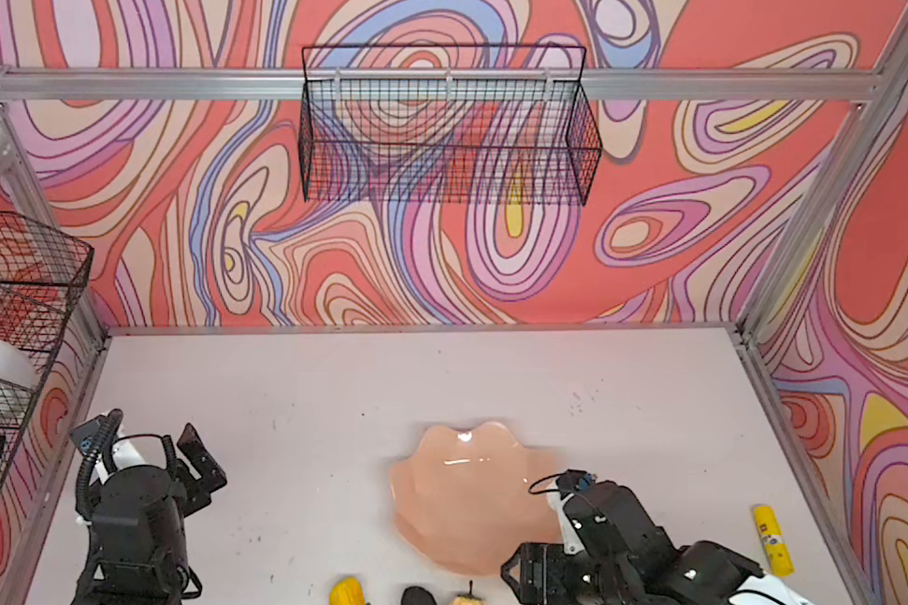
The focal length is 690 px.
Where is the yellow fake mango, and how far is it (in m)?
(348, 596), 0.871 m
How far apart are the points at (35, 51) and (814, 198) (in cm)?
114.9
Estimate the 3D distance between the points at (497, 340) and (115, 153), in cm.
70.4
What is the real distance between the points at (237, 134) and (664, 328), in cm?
82.3
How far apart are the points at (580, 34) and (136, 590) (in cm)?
86.2
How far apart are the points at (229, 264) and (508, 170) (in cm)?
49.0
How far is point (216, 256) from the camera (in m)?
1.163
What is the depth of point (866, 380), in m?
0.974
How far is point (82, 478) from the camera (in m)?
0.533
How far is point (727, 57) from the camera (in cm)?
93.2
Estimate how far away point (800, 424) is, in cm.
114.5
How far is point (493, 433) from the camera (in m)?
1.025
